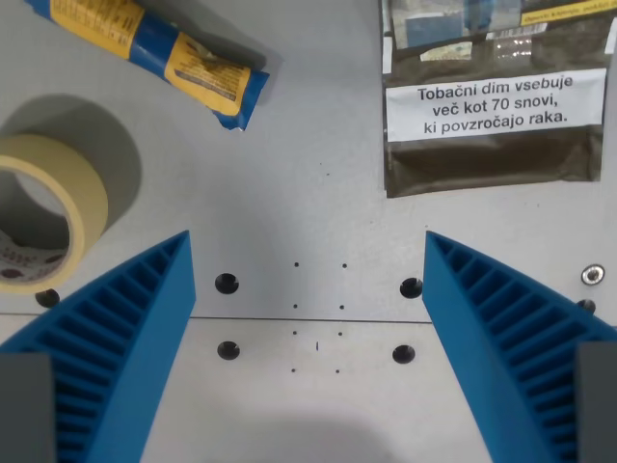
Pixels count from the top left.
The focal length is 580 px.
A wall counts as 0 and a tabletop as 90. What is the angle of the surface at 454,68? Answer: Roughly 72°
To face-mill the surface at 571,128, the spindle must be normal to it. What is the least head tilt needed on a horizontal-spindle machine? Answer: Roughly 84°
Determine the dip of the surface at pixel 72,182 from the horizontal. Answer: Roughly 89°
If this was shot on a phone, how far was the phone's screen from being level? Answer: Roughly 24°
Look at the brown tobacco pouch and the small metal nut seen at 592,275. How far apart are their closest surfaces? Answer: Roughly 7.1 cm
